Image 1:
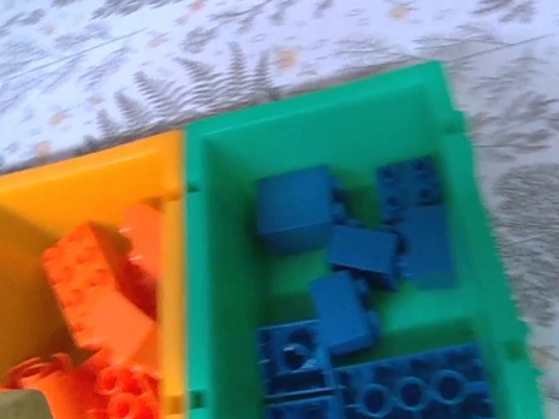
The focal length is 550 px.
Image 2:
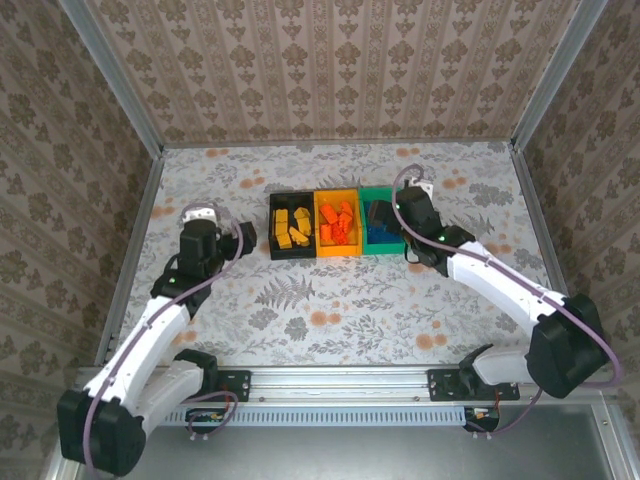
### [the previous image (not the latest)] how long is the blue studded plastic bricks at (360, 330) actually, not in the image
35 mm.

